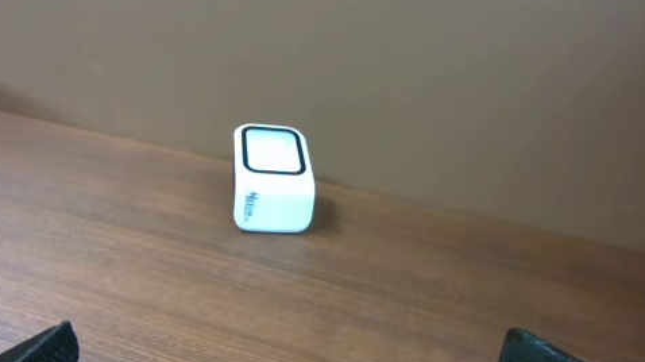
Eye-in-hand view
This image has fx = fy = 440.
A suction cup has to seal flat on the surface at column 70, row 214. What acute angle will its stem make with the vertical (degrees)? 0°
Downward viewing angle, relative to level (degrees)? 24°
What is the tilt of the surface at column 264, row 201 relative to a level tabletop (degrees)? 85°
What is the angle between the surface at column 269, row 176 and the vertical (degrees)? 69°
